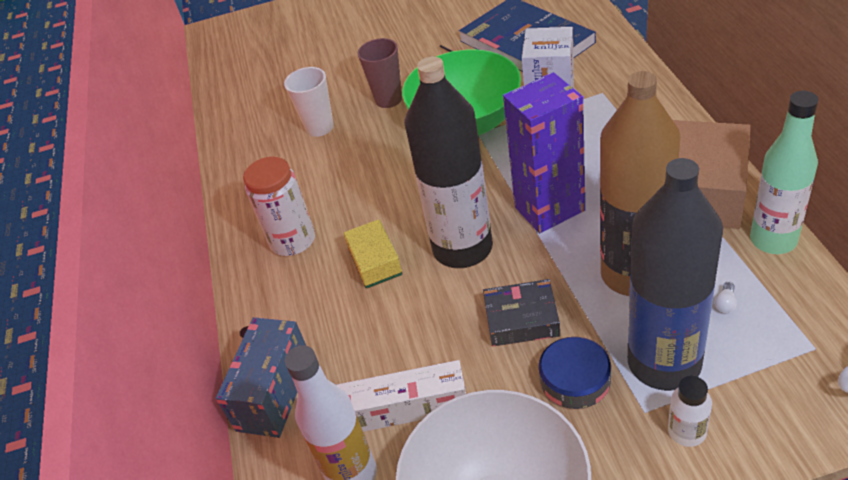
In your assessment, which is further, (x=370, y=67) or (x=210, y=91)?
(x=210, y=91)

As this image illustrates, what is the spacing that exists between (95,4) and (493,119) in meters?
0.582

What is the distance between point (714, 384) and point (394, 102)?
72.8 cm

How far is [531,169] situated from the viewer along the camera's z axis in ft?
3.591

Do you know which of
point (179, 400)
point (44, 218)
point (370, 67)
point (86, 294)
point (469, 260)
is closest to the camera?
point (86, 294)

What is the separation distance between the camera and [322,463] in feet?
2.931

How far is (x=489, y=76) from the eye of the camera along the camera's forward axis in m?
1.393

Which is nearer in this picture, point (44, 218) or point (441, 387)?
point (441, 387)

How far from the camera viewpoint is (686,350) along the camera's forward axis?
916mm

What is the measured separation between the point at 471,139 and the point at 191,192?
48.6 centimetres

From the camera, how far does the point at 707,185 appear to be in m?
1.090

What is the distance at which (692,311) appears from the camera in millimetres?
867

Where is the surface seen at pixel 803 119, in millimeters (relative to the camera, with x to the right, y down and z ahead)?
(433, -138, 945)

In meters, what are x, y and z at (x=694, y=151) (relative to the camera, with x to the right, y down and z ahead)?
(0.372, -0.122, 1.137)

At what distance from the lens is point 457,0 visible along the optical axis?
5.388ft

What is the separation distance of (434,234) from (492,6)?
2.191 ft

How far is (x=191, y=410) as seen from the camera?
88.7 cm

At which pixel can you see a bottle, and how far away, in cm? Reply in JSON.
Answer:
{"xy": [631, 172], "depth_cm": 92.1}
